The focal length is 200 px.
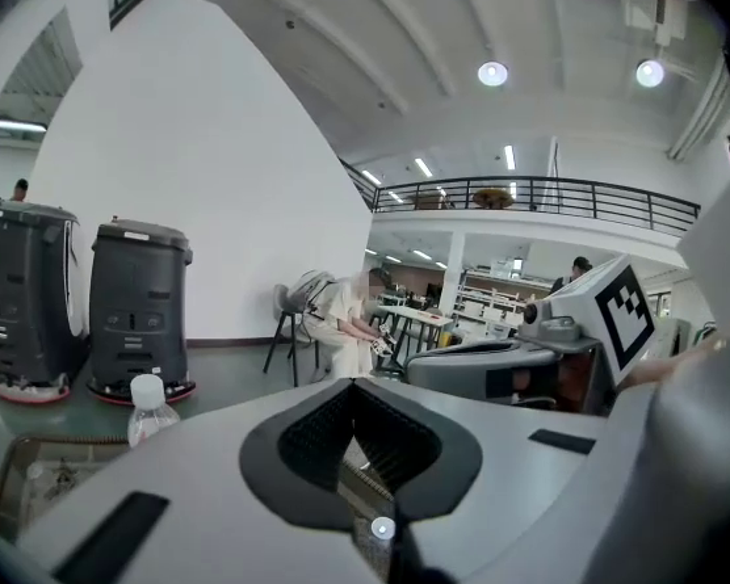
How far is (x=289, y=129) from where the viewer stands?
5.456 ft

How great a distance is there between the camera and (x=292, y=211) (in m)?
1.999

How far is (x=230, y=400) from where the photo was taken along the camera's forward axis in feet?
3.573

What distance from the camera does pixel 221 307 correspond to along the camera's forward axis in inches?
64.91

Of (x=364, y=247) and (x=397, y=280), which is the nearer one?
(x=364, y=247)

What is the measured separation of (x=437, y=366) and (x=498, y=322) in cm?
411.8

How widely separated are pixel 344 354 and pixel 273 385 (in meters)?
0.655

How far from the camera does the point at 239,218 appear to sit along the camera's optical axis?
5.215 feet

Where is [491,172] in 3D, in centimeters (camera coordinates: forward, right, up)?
(541.7, 428.6, 390.8)

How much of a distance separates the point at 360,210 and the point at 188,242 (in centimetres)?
235.0

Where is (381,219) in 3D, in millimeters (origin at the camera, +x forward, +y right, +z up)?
(4973, 442, 1881)

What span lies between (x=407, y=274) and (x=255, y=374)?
6.990 metres

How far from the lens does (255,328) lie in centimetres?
197.8

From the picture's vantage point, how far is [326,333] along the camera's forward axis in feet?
4.919

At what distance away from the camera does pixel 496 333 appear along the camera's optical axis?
3581 millimetres

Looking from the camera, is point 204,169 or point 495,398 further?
point 204,169

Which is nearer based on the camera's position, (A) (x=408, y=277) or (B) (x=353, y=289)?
(B) (x=353, y=289)
